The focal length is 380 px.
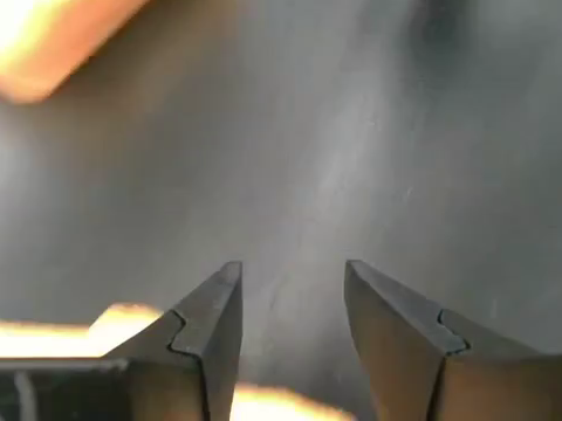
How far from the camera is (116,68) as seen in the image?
248 millimetres

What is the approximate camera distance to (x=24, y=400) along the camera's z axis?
0.113 ft

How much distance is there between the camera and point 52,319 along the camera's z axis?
0.171 m

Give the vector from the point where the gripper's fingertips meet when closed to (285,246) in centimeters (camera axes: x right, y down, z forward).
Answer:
(-0.2, -0.3, 7.5)

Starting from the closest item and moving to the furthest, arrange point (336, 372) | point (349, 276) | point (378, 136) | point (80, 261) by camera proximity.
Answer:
point (349, 276), point (336, 372), point (80, 261), point (378, 136)

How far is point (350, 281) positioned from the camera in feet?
0.333

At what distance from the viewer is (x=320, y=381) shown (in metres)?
0.156

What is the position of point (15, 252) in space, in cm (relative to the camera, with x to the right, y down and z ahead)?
(-13.8, 2.2, 18.8)

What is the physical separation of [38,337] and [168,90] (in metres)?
0.156

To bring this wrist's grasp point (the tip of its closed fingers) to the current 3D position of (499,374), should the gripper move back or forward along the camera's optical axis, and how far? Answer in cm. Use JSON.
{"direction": "back", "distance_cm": 6.1}

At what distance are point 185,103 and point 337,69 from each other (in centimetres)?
9.7

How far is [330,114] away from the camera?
0.728ft

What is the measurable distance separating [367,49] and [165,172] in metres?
0.149

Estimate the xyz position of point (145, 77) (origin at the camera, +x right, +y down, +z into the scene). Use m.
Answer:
(-0.088, -0.086, 0.242)

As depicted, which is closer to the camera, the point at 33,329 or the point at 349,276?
the point at 349,276

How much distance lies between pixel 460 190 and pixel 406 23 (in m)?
0.127

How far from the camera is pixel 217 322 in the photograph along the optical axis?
0.226 feet

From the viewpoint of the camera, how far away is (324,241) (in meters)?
0.185

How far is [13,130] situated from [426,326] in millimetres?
259

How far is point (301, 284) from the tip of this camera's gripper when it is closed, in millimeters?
68

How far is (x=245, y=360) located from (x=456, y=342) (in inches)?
4.55

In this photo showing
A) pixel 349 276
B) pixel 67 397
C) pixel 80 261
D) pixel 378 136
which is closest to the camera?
pixel 67 397

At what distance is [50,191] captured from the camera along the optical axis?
0.204 metres

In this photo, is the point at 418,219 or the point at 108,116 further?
the point at 108,116

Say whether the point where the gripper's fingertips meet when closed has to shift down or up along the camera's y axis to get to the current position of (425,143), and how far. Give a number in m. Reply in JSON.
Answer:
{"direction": "up", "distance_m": 0.057}

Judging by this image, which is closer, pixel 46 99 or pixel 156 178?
pixel 156 178

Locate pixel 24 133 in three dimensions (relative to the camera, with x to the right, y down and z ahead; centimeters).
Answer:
(-15.9, -4.7, 22.5)
